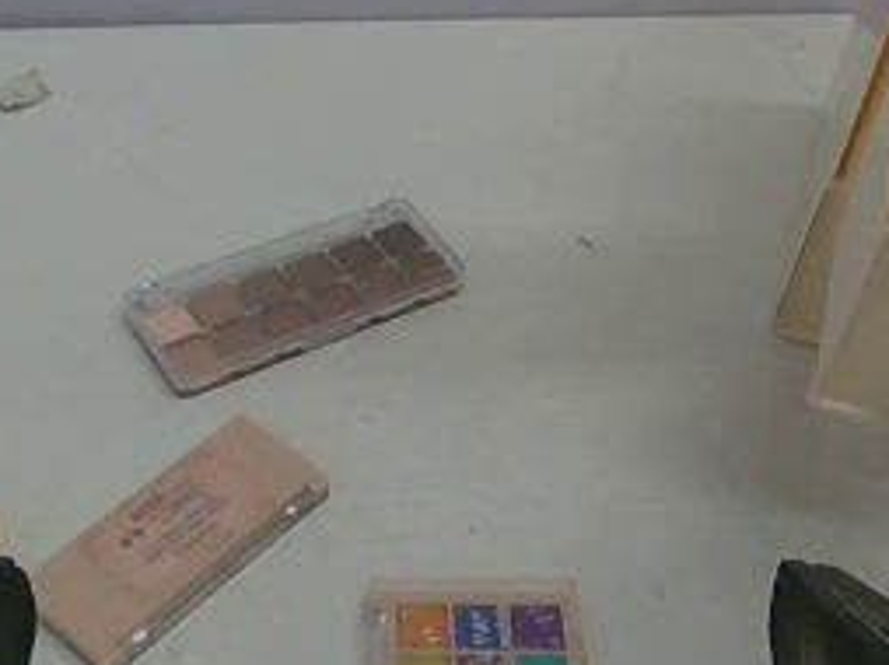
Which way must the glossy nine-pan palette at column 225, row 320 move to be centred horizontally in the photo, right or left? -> Right.
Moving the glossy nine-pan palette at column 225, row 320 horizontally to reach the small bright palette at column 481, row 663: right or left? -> Right.
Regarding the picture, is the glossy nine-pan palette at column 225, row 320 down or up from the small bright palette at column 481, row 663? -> Up.
